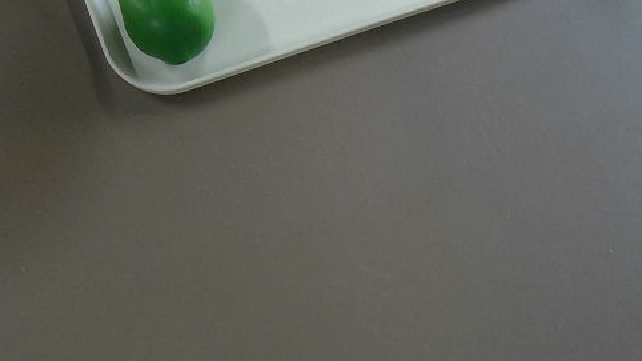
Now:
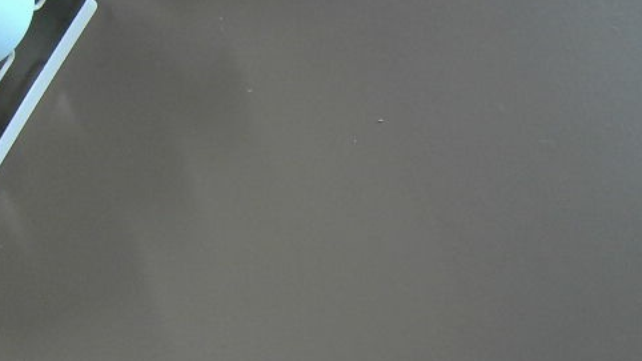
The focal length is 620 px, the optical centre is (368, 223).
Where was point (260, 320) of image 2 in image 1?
out of view
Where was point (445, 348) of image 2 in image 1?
out of view
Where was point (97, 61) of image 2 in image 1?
out of view
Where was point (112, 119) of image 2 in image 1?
out of view
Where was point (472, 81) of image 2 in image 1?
out of view
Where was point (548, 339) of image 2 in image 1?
out of view
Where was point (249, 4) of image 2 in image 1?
out of view
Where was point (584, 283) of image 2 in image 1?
out of view
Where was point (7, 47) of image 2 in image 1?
out of view
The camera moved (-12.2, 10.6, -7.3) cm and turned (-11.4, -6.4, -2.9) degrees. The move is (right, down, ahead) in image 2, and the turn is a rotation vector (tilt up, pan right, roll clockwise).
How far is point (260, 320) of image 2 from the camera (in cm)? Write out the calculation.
Same point in image 1: out of view, so can't triangulate
Depth ≈ 41.5 cm
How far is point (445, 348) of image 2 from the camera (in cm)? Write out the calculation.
Same point in image 1: out of view, so can't triangulate
Depth ≈ 41.9 cm
